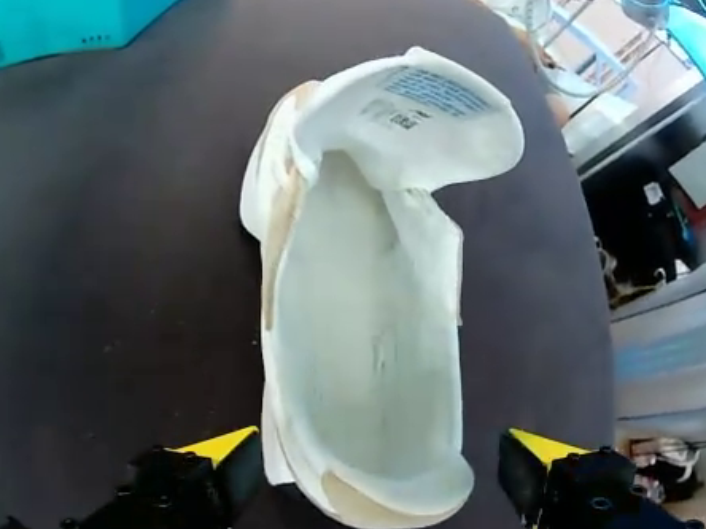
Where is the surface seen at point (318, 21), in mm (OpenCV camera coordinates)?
(-55, -335, 372)

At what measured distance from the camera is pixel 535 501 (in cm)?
6.2

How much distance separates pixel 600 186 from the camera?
1.545 meters

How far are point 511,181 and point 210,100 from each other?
1.071ft

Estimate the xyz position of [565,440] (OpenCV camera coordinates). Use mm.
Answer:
(203, 166, 243)

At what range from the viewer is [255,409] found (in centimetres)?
18.6

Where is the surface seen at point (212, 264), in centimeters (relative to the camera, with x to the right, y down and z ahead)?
(-9.5, -0.2, 21.3)

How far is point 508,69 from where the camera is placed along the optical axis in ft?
1.637

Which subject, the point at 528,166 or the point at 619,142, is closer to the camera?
the point at 528,166

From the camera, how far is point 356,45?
0.367 metres

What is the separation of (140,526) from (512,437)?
0.332ft

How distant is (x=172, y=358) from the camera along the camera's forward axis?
182mm

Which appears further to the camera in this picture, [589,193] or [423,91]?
[589,193]

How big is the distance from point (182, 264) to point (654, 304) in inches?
32.61

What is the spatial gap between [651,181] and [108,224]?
2.203 m

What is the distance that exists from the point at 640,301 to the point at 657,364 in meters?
0.210

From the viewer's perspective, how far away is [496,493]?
20.5 centimetres

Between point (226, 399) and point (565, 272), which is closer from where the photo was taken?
point (226, 399)

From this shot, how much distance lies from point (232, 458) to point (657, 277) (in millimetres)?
1947

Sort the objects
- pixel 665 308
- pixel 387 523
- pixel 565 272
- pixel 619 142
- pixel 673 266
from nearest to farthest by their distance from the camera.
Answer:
pixel 387 523
pixel 565 272
pixel 665 308
pixel 673 266
pixel 619 142

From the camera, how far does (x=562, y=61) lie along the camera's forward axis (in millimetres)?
2060

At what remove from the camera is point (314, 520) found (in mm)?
166

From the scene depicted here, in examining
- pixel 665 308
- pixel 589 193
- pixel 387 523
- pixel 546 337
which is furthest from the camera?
pixel 589 193
